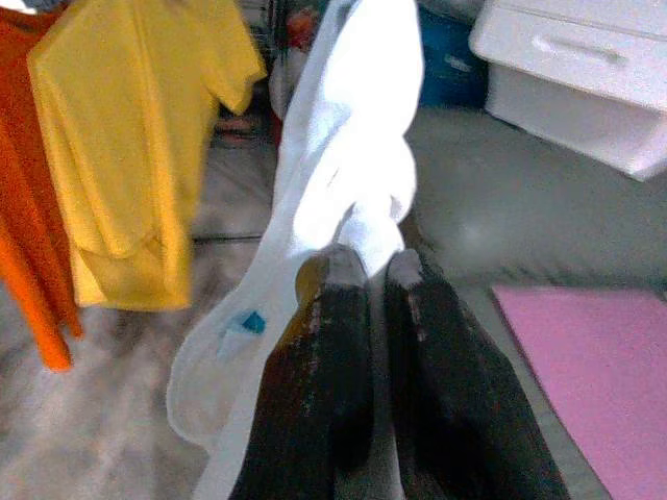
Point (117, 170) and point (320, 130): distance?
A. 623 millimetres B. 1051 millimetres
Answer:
A
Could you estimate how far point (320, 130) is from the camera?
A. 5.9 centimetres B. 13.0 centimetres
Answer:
B
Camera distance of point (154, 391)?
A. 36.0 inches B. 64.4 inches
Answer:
A
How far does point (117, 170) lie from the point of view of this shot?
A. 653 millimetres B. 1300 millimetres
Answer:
A
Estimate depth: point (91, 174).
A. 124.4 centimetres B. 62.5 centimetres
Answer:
B
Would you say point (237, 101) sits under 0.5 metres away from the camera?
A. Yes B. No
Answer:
B
